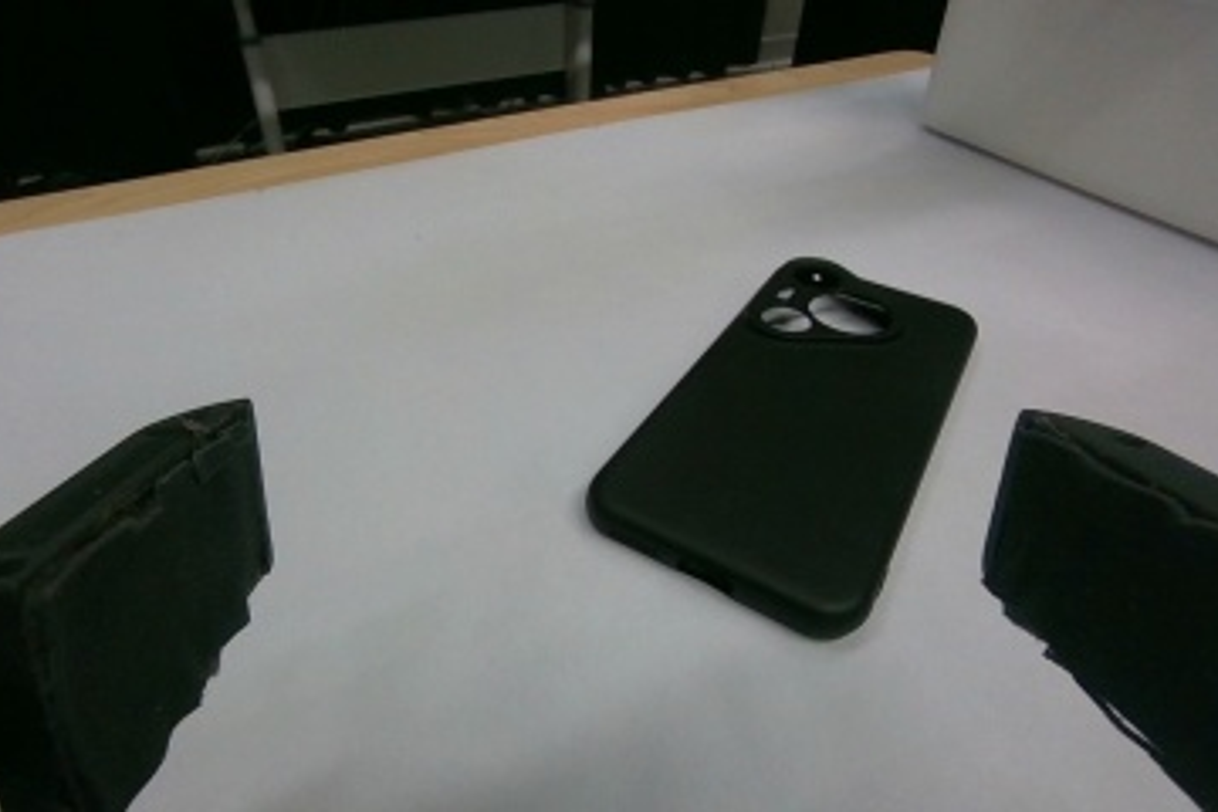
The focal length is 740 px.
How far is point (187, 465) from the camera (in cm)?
7.3
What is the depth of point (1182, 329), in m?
0.282
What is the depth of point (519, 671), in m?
0.168
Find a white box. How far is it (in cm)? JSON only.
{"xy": [1114, 93], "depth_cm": 34.5}
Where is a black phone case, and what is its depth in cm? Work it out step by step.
Position in the image: (756, 485)
Endpoints: (688, 375), (915, 489)
Size in pixels = √((915 - 688)² + (489 - 375)²) = 254 px
Actual size ≈ 7.4 cm
Distance from the camera = focal length × actual size / size in pixels = 740 × 7.4 / 254 = 21.6 cm
